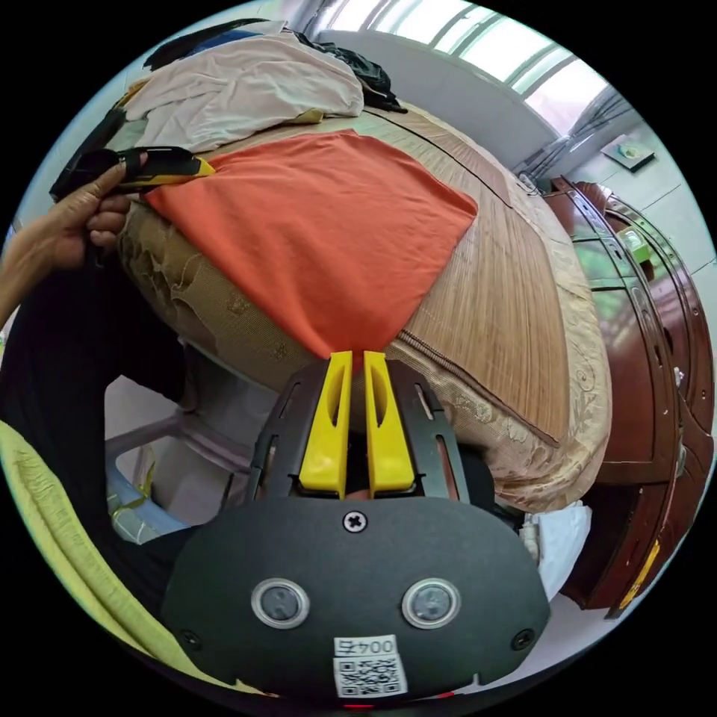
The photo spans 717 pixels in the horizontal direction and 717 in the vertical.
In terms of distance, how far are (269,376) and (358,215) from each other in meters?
0.212

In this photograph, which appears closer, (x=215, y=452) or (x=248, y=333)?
(x=248, y=333)

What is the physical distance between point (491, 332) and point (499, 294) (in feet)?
0.312

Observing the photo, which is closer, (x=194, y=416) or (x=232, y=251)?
(x=232, y=251)

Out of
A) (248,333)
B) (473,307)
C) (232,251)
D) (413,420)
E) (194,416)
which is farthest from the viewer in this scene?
(194,416)

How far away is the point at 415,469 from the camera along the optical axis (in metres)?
0.063

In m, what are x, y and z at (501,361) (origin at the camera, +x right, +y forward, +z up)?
(0.200, 0.248, 0.005)

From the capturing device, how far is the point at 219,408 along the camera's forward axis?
1.989ft

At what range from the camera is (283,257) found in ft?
0.536

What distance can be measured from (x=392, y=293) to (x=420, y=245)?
9.5 centimetres

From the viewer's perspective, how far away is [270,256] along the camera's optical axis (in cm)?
16.0

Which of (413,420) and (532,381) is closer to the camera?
(413,420)

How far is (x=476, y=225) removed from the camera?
33.3 cm

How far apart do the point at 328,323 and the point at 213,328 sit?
5.32 inches

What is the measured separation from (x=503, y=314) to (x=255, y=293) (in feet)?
1.120

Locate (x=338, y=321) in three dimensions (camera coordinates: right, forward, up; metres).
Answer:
(-0.015, 0.176, 0.037)

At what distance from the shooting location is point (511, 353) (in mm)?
262

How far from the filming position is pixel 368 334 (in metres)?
0.181

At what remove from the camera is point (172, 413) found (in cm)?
50.5

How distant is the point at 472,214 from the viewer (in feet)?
0.964

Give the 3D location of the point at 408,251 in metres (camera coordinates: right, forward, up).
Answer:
(0.060, 0.214, 0.129)

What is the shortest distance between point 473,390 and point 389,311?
133mm

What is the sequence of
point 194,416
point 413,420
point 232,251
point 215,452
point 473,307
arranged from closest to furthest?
point 413,420, point 232,251, point 473,307, point 215,452, point 194,416
